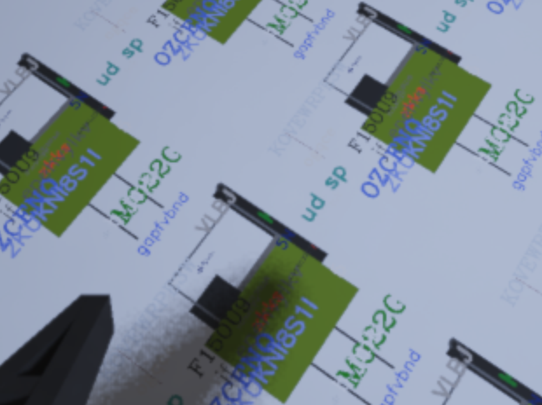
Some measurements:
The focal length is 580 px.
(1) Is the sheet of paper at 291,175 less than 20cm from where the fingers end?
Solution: Yes
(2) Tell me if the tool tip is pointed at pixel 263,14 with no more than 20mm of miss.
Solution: No
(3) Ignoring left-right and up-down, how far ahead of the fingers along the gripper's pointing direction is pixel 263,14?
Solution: Around 4.5in
